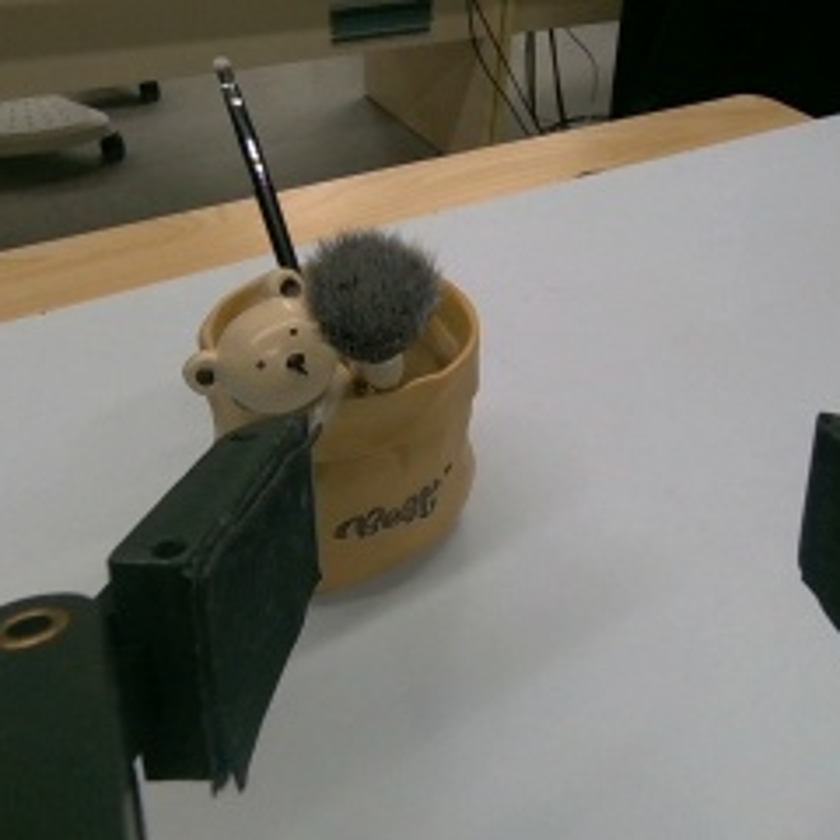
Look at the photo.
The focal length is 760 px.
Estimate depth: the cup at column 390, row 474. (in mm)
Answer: 210 mm
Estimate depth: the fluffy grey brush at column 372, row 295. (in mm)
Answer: 136 mm
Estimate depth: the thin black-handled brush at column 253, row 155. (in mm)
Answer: 217 mm
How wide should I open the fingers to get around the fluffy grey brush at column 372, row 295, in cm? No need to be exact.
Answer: 2 cm
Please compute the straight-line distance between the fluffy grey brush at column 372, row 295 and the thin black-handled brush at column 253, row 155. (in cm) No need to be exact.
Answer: 11 cm
